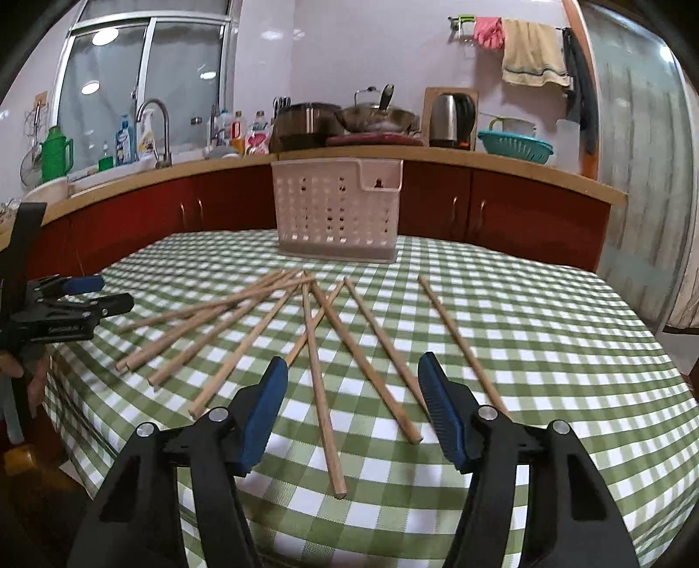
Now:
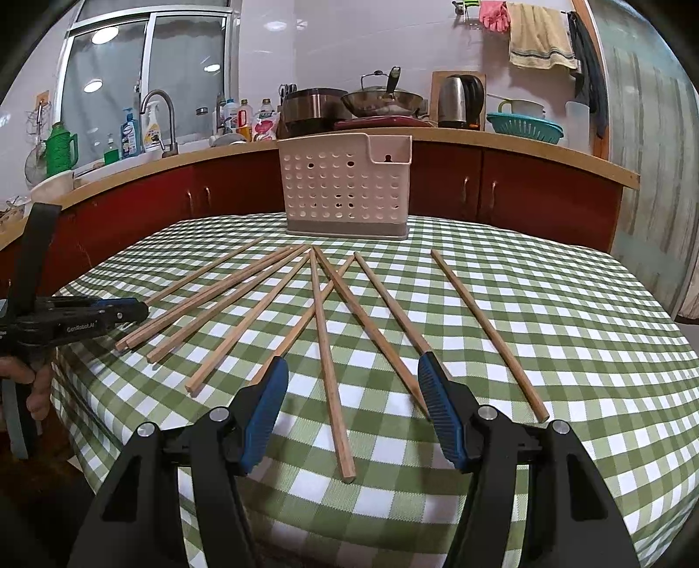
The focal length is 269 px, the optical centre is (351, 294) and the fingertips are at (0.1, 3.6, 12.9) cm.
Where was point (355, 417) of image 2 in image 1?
[345, 440]
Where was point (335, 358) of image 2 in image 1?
[326, 385]
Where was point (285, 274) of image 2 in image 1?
[277, 299]
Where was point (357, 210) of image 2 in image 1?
[347, 234]
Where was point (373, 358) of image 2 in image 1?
[361, 385]
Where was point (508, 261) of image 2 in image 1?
[492, 286]
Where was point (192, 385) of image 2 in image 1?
[194, 409]
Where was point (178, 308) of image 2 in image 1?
[176, 331]
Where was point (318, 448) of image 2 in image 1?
[313, 468]
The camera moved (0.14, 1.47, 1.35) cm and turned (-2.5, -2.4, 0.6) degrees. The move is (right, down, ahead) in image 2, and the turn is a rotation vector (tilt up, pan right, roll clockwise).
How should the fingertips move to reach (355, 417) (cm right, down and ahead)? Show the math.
Match in image 1: (345, 440)
Lens distortion: too large to triangulate
Depth by eye ≈ 13.1 cm
Right of the camera ≈ 0.2 cm
Down from the camera ≈ 6.4 cm
From the fingertips = (right, down, depth) - fingertips = (0.2, 6.4, 13.1) - (0.1, 3.6, 12.9) = (0.1, 2.8, 0.2) cm
Between the fingers? no
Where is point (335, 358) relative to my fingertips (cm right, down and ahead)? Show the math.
Match in image 1: (326, 385)
Lens distortion: too large to triangulate
Depth by eye ≈ 16.9 cm
Right of the camera = (x - centre x) × depth / focal length = (335 - 351) × 16.9 / 269 = -1.0 cm
Down from the camera = (y - centre y) × depth / focal length = (358 - 294) × 16.9 / 269 = 4.0 cm
From the fingertips = (right, down, depth) - fingertips = (-1.0, 4.0, 16.9) - (0.1, 3.6, 12.9) = (-1.1, 0.4, 4.0) cm
Between the fingers? no
